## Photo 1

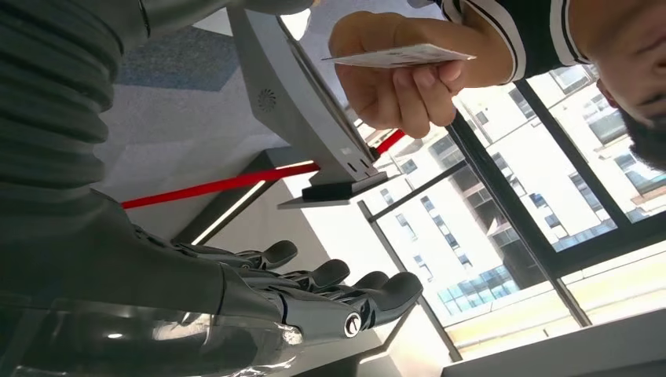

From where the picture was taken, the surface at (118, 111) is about 1.73 metres away.
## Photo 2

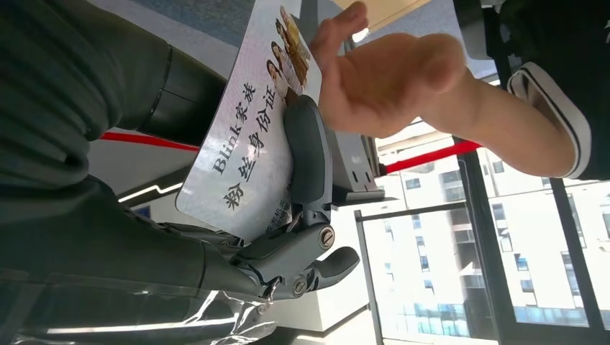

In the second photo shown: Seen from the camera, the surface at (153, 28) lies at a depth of 1.55 metres.
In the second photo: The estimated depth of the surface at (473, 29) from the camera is 0.79 metres.
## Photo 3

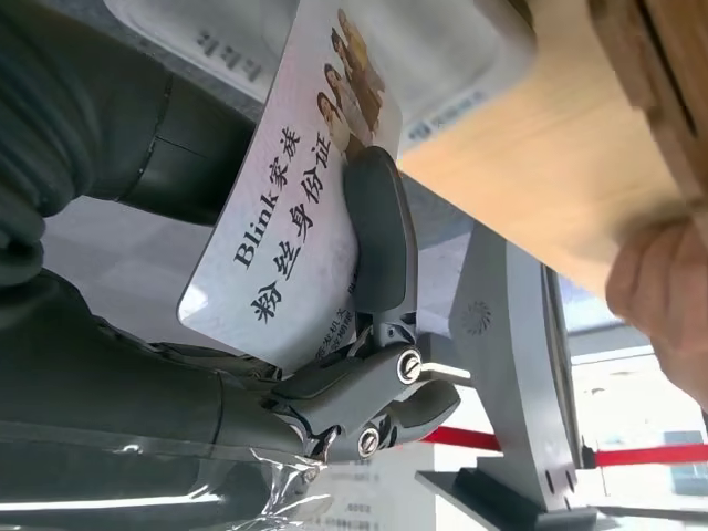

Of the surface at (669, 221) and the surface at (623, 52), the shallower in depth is the surface at (623, 52).
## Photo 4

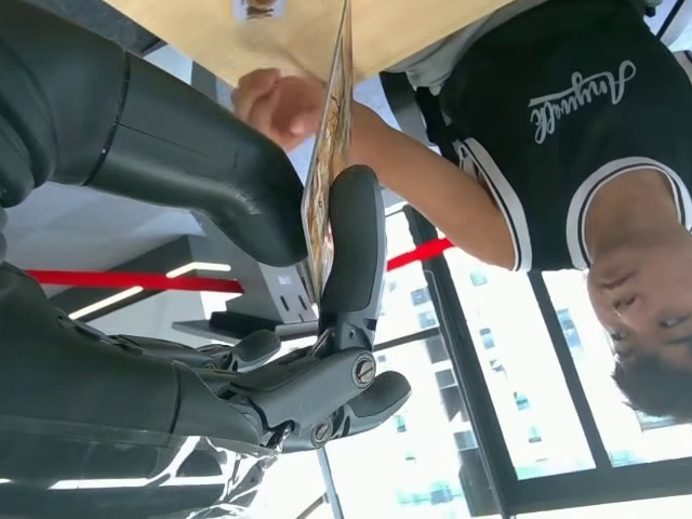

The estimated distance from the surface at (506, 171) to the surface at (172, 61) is 1.23 metres.
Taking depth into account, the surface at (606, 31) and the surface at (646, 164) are 0.24 metres apart.
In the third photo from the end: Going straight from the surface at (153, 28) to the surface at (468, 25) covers 1.46 metres.
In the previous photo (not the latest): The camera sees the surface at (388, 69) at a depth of 0.17 metres.
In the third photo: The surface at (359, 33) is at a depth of 0.15 metres.
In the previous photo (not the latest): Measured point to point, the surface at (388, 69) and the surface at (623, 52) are 0.09 metres apart.
